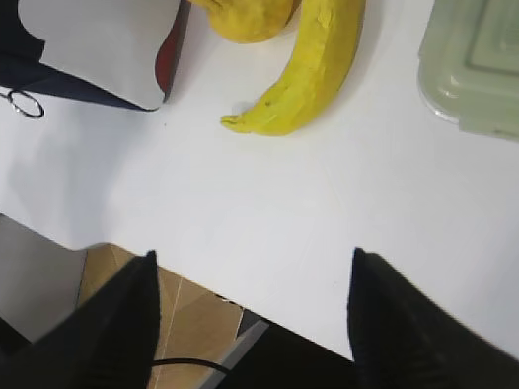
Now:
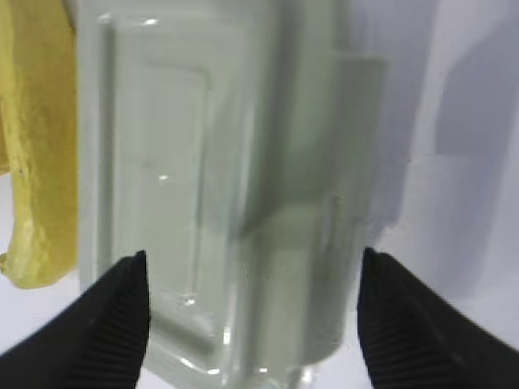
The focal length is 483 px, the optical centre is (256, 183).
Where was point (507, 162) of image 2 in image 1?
out of view
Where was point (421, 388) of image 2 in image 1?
on the gripper
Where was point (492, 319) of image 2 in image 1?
out of view
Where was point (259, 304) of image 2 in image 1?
out of view
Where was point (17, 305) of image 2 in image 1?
[207, 173]
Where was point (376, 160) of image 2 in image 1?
out of view
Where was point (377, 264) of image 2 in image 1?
on the gripper
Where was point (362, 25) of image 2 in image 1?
out of view
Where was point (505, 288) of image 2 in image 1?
out of view
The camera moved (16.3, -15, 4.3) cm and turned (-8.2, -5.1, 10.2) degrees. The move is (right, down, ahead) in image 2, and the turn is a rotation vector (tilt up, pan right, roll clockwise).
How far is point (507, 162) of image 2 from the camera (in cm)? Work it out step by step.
In image 1: out of view, so can't triangulate
Estimated depth ≈ 14.7 cm
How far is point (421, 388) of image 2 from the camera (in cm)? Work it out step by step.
In image 1: it moves with the camera, so can't triangulate
Estimated depth ≈ 8.2 cm
